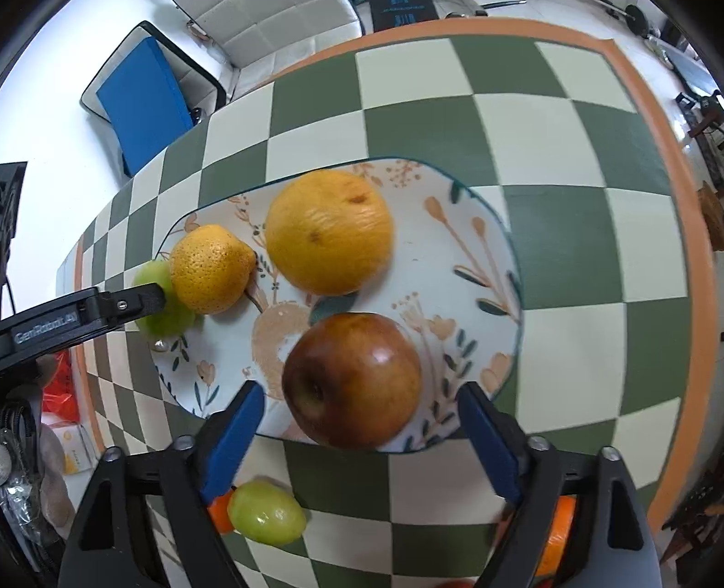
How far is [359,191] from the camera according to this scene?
0.130 meters

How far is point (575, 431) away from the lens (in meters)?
0.138

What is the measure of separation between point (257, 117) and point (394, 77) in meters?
0.137

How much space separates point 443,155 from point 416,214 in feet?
0.181

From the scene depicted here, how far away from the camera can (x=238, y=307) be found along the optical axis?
0.212 meters

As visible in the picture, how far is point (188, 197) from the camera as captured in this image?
25.0 centimetres

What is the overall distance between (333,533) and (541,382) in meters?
0.220

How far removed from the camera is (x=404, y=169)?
0.155 meters

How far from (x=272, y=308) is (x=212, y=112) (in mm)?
941

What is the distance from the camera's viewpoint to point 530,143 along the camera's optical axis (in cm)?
15.7

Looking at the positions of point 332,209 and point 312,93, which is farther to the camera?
point 312,93

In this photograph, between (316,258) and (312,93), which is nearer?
(316,258)

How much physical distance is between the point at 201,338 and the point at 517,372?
0.834ft

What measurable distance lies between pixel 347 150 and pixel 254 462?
28.1cm

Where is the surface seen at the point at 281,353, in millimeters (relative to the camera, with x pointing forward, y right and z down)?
(198, -59, 44)

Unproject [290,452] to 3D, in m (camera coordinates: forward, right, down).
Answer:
(0.203, -0.060, 0.131)

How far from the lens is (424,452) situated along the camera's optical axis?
172 mm

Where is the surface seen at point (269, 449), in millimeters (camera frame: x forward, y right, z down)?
(209, -81, 135)

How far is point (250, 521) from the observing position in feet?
0.504

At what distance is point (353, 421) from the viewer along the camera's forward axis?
117mm
